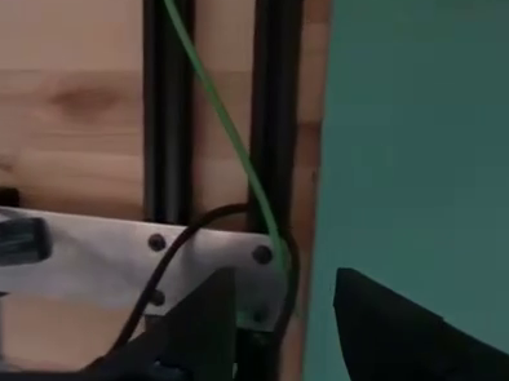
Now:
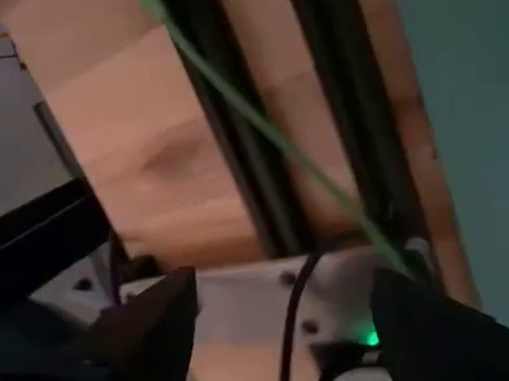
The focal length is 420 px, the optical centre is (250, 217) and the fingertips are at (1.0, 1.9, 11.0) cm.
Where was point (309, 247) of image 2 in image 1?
[185, 222]
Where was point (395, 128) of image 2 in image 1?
[293, 144]
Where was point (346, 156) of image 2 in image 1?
[249, 151]
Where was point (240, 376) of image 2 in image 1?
[52, 343]
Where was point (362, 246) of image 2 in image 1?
[243, 232]
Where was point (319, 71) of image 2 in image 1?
[254, 71]
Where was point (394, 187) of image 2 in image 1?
[278, 190]
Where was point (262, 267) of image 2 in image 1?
[134, 226]
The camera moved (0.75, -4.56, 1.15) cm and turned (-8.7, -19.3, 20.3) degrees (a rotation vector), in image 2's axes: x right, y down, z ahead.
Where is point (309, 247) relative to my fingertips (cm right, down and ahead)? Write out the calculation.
In image 1: (185, 222)
Lens distortion: small
With the camera's turn undone = (185, 222) rotated by (8.7, 19.3, -20.3) degrees = (320, 156)
Disparity in y = 156 - 247 = -91 px
Pixels from centre = 156 - 217 = -61 px
Depth = (focal length * move down - pixels from centre * move ahead) / disparity = (420 * (-4.56) - (-61) * 1.15) / (-91) = (-1915.2 - (-70.15)) / (-91) = -1845.05 / (-91) = 20.3 cm
Right of the camera = (x - centre x) * depth / focal length = (309 - 250) * 20.3 / 420 = 2.9 cm
Down from the camera = (y - centre y) * depth / focal length = (247 - 217) * 20.3 / 420 = 1.4 cm
Offset = (right, down, depth) - fingertips = (2.9, 1.4, 20.3) - (1.0, 1.9, 11.0) = (1.9, -0.5, 9.3) cm
Would the fingertips close on that exact spot? no
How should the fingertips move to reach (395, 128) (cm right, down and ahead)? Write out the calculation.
In image 1: (293, 144)
Lens distortion: small
With the camera's turn undone = (293, 144) rotated by (8.7, 19.3, -20.3) degrees = (404, 28)
Disparity in y = 28 - 128 = -100 px
Pixels from centre = 28 - 217 = -189 px
Depth = (focal length * move down - pixels from centre * move ahead) / disparity = (420 * (-4.56) - (-189) * 1.15) / (-100) = (-1915.2 - (-217.35)) / (-100) = -1697.85 / (-100) = 17.0 cm
Right of the camera = (x - centre x) * depth / focal length = (395 - 250) * 17.0 / 420 = 5.9 cm
Down from the camera = (y - centre y) * depth / focal length = (128 - 217) * 17.0 / 420 = -3.6 cm
Offset = (right, down, depth) - fingertips = (5.9, -3.6, 17.0) - (1.0, 1.9, 11.0) = (4.9, -5.5, 6.0) cm
Would the fingertips close on that exact spot? no
